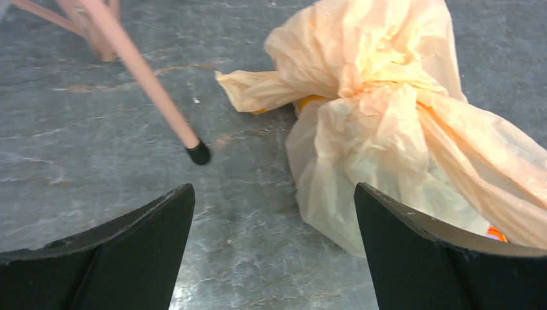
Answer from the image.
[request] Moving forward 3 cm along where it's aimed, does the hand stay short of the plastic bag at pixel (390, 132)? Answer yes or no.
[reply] no
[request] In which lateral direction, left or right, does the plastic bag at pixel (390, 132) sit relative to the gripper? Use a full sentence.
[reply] For alignment with the plastic bag at pixel (390, 132), the direction of travel is right.
